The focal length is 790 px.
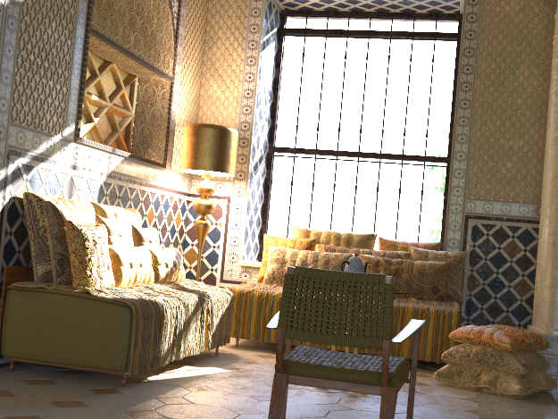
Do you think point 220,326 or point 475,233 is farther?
point 475,233

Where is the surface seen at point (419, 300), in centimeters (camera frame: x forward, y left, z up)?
(974, -174, -113)

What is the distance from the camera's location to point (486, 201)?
10.5 m

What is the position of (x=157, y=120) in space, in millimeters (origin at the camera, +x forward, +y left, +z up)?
(10332, 1579, 1162)

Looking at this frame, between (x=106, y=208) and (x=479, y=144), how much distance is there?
5.08 meters

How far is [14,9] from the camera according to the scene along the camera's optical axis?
6.90 m

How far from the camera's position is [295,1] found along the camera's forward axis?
11.9 meters

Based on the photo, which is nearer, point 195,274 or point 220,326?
point 220,326

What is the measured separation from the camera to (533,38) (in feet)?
34.5

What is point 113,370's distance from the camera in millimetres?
6672

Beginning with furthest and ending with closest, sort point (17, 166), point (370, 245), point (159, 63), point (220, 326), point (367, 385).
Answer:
point (370, 245), point (159, 63), point (220, 326), point (17, 166), point (367, 385)

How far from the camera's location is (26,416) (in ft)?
17.7

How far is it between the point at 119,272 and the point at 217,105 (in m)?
4.50

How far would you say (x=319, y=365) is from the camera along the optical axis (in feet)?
15.2

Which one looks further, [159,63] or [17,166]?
[159,63]

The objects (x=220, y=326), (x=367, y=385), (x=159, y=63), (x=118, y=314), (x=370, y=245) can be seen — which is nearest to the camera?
(x=367, y=385)

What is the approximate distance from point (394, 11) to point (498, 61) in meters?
2.03

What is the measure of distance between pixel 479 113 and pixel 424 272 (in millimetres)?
2361

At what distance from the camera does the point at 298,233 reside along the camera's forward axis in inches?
427

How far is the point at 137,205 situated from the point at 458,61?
5.26 metres

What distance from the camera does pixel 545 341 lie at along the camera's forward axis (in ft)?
27.4

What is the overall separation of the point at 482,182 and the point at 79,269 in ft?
19.1

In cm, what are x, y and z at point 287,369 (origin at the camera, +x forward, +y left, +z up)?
(464, -5, -94)
